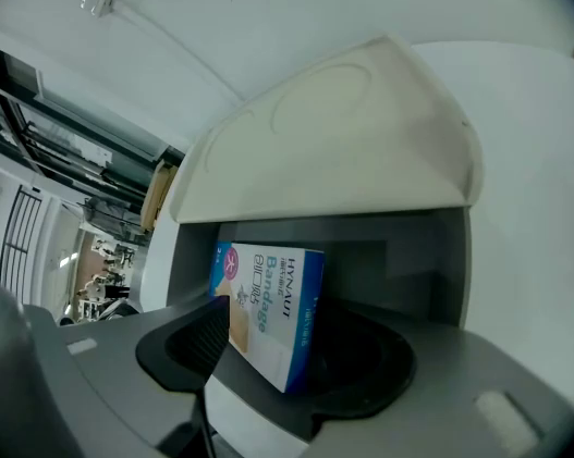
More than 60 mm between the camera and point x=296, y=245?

Yep.

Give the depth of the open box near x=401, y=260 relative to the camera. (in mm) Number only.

89

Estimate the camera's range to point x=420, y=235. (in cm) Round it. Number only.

9

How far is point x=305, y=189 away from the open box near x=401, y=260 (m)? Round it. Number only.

0.07

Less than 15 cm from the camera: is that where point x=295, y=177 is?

Yep.

